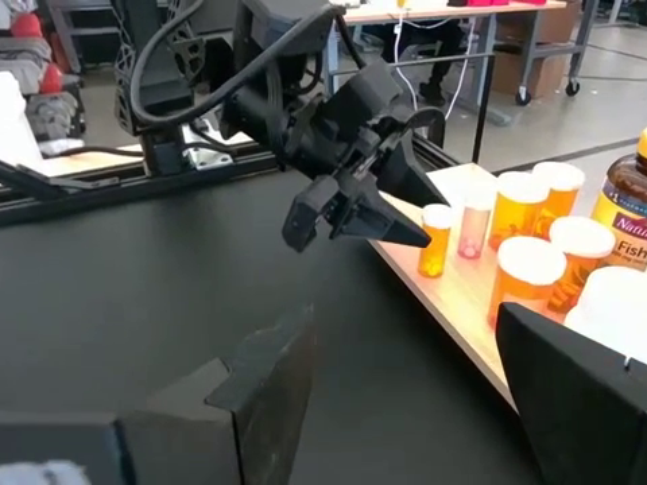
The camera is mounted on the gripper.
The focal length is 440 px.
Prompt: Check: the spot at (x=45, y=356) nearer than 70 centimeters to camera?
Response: yep

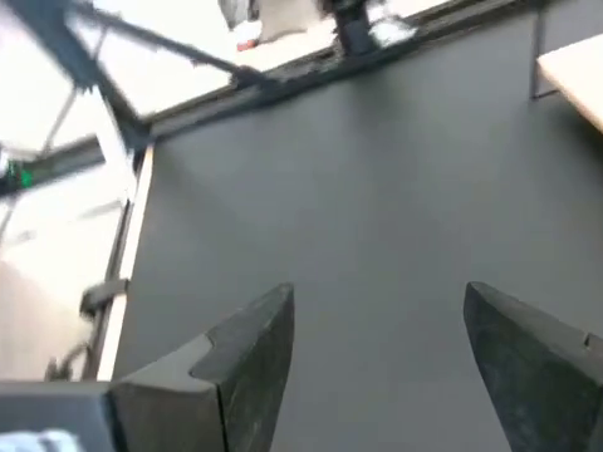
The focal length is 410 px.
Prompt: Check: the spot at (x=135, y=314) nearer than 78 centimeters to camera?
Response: yep

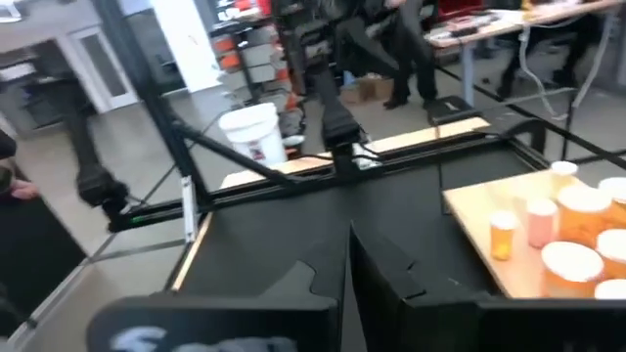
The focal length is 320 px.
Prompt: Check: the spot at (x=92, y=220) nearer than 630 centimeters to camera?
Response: yep

